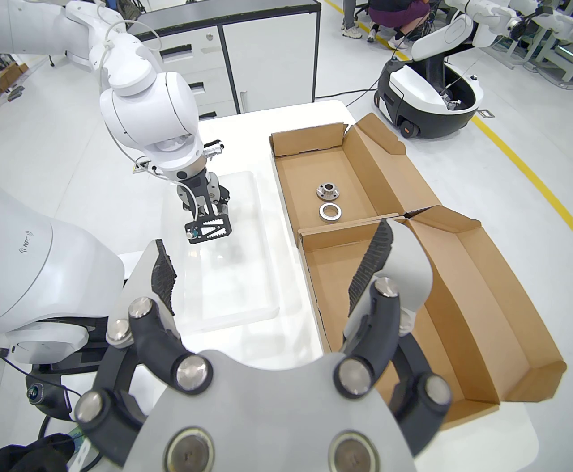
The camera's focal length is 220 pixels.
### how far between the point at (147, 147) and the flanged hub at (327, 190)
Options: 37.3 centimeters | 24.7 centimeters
37.3 centimeters

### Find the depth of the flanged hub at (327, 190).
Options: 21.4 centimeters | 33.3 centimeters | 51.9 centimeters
51.9 centimeters

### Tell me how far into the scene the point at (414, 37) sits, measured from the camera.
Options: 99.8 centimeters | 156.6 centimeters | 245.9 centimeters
245.9 centimeters

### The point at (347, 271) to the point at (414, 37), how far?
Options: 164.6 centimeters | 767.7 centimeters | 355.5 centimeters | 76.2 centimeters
355.5 centimeters

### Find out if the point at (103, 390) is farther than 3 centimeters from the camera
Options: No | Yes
Yes

